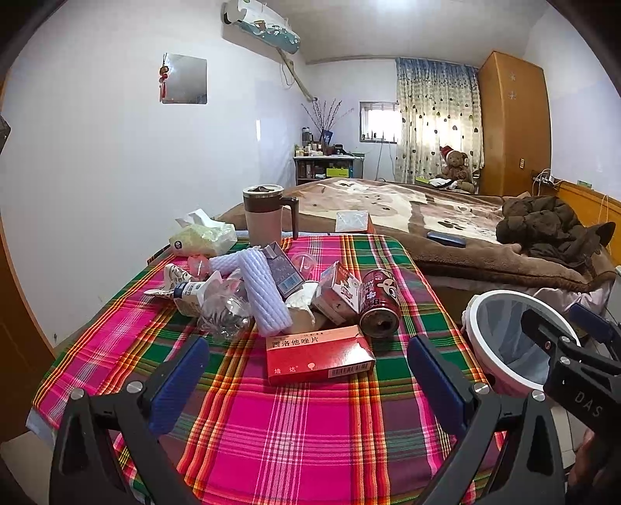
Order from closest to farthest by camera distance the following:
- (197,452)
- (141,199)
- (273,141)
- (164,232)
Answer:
(197,452)
(141,199)
(164,232)
(273,141)

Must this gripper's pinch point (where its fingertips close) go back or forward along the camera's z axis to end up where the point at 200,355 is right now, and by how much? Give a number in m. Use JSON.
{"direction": "back", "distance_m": 0.033}

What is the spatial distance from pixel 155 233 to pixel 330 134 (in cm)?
228.3

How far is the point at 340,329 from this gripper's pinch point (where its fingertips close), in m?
0.145

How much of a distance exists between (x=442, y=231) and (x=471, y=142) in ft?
6.647

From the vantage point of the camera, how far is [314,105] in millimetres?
2447

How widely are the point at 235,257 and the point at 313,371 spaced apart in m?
0.271

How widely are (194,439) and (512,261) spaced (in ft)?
2.752

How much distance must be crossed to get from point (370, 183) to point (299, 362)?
5.909 feet

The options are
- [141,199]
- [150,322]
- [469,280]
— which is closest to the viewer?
[150,322]

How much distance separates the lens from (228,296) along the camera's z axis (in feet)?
0.913

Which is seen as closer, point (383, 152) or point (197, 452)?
point (197, 452)

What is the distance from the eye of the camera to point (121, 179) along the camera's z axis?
36.12 inches

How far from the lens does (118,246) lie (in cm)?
100.0

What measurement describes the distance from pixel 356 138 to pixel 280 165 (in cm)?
100.0

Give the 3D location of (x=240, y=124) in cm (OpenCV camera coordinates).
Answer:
(-53.3, -115.8, 161.9)

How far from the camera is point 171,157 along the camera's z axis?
3.854 feet

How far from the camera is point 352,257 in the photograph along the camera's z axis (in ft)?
1.557

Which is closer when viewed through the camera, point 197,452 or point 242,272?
point 197,452

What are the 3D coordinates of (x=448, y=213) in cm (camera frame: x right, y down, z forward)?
(76.1, -30.0, 110.0)

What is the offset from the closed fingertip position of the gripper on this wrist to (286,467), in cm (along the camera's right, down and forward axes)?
(-1.6, 12.0, 0.9)

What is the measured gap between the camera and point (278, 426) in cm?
17.5

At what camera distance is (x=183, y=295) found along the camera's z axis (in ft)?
0.936

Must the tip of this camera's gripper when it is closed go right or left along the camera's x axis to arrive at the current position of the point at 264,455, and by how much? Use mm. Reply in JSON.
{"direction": "left", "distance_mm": 34}

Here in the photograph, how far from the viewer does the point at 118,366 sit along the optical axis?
0.212 m

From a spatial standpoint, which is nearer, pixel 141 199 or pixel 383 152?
pixel 141 199

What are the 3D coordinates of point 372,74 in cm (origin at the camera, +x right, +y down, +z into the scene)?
(76.3, -226.3, 203.5)
